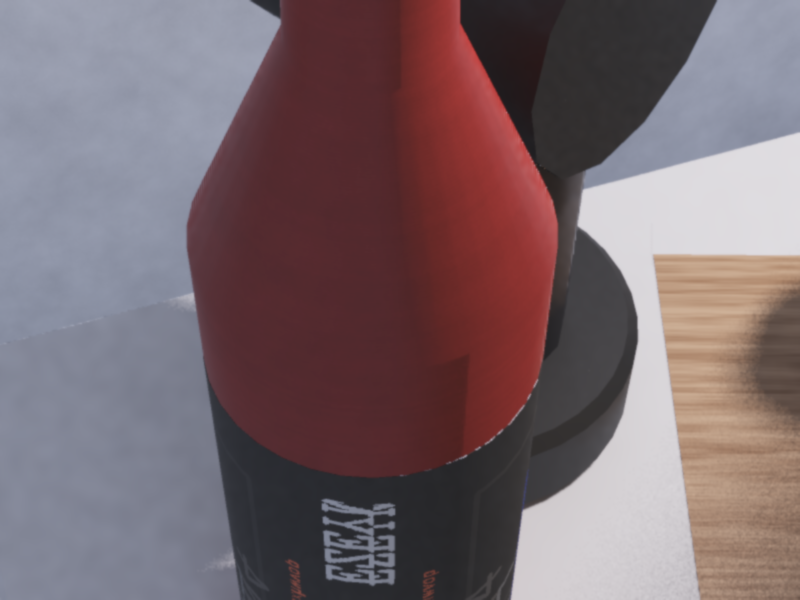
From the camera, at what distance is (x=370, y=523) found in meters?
0.322

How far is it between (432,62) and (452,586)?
0.146 metres

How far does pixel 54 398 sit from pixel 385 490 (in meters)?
0.224

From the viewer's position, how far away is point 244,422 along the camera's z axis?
313 millimetres

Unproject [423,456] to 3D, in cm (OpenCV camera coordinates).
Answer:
(0.5, 3.2, 30.6)

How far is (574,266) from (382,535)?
0.635 feet

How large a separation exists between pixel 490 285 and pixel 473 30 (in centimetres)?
7.5

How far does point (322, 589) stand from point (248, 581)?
1.38 inches

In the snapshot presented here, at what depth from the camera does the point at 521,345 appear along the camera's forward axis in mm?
299

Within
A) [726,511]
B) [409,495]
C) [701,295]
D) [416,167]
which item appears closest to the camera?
[416,167]

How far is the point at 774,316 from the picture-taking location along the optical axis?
53.0cm

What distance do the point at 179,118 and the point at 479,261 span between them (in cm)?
67.5

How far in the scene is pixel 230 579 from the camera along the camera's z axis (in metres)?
0.462

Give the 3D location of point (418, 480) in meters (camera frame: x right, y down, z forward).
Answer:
(0.004, 0.038, 0.312)

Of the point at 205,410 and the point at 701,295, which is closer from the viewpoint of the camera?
the point at 205,410

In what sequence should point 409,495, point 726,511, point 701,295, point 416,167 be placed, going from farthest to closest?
point 701,295, point 726,511, point 409,495, point 416,167

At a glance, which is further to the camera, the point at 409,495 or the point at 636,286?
the point at 636,286

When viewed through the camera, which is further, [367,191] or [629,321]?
[629,321]

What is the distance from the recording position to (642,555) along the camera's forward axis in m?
0.468

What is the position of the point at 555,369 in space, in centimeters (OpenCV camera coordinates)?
(4.9, 2.2, 47.1)

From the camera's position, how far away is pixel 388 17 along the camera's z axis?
0.245 m

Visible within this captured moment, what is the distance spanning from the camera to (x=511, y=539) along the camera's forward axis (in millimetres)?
368

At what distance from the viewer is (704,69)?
1067 millimetres
